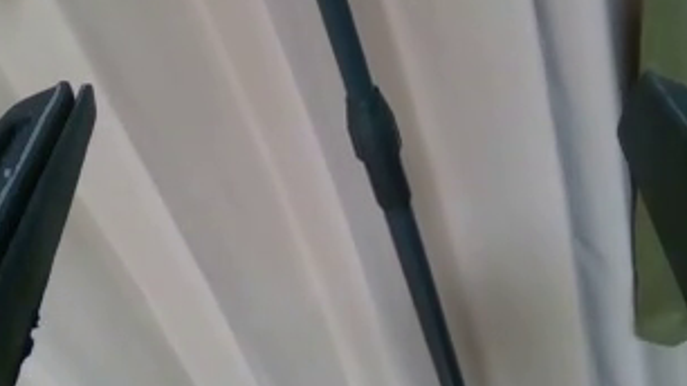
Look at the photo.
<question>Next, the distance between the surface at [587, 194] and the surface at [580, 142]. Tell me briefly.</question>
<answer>Approximately 6.6 centimetres.</answer>
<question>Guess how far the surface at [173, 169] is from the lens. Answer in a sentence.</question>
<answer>It's roughly 72.1 centimetres from the lens.</answer>
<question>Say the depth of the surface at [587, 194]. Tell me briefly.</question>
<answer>Maybe 75.2 centimetres.</answer>
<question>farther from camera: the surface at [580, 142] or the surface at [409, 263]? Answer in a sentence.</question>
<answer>The surface at [580, 142] sits farther back.</answer>
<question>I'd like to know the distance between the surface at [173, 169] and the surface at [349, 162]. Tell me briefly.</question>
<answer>~17.4 centimetres</answer>
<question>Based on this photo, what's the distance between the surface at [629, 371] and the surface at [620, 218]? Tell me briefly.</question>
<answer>About 25.3 centimetres, straight-line.</answer>
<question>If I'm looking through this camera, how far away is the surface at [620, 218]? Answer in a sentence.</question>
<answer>It's roughly 76.9 centimetres from the lens.</answer>
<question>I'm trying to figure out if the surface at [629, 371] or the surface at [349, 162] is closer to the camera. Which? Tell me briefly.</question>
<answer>The surface at [349, 162], by the look of it.</answer>
